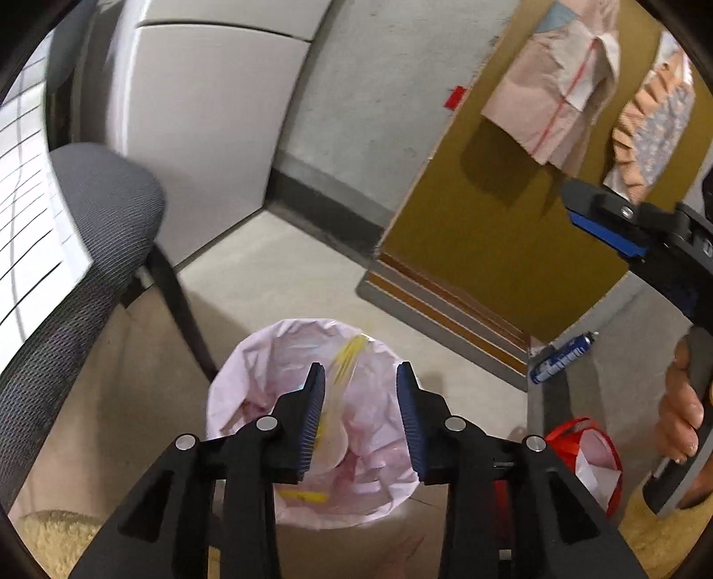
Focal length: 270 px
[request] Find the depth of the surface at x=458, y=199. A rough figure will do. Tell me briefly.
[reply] Looks like 67 centimetres.
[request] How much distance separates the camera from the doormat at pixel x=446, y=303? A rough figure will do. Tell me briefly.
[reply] Maybe 94 centimetres.
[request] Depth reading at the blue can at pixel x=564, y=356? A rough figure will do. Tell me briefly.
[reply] The camera is 78 centimetres from the blue can at pixel x=564, y=356.
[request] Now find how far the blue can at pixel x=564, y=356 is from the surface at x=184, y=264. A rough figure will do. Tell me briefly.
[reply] Just about 127 centimetres.
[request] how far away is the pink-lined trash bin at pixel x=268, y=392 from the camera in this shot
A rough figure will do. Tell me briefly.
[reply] The pink-lined trash bin at pixel x=268, y=392 sits about 38 centimetres away.
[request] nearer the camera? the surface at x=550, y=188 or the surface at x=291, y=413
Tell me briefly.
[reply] The surface at x=291, y=413, I think.
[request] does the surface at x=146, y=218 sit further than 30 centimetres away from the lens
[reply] No.
